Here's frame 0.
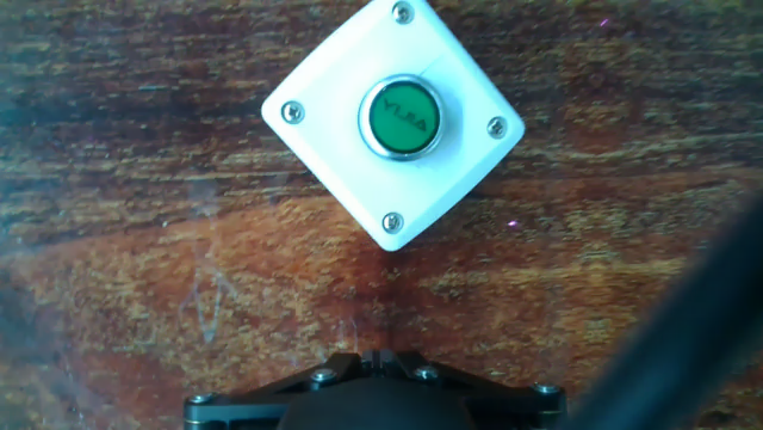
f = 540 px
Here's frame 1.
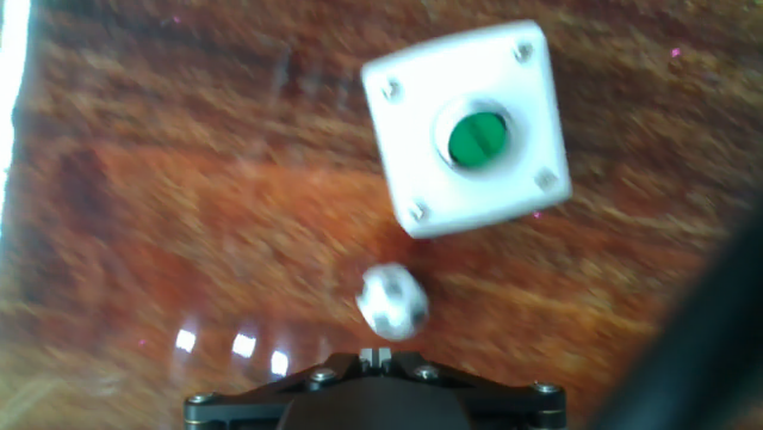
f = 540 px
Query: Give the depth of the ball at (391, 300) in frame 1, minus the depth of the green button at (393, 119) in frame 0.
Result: 10 centimeters
